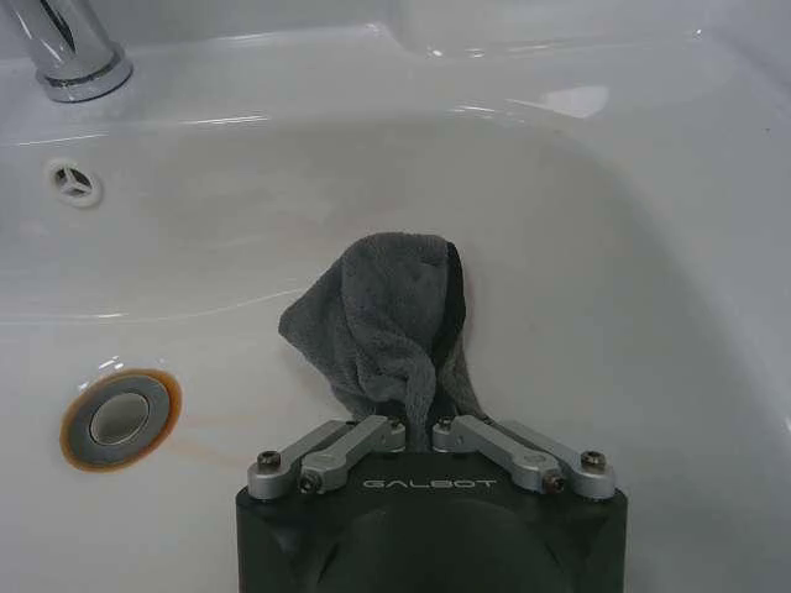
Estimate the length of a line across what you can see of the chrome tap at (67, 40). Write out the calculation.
Physical size ≈ 3.9 cm
Edges: (31, 58), (100, 24)
Size in pixels = √((100 - 31)² + (58 - 24)²) = 77 px
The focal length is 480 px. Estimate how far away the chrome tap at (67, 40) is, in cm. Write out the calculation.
Depth = focal length × physical size / size in pixels = 480 × 3.9 / 77 = 24.3 cm
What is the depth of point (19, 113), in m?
0.238
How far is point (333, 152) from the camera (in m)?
0.237
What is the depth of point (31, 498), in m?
0.244
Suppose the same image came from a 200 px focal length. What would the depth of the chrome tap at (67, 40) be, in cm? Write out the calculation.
Depth = focal length × physical size / size in pixels = 200 × 3.9 / 77 = 10.1 cm
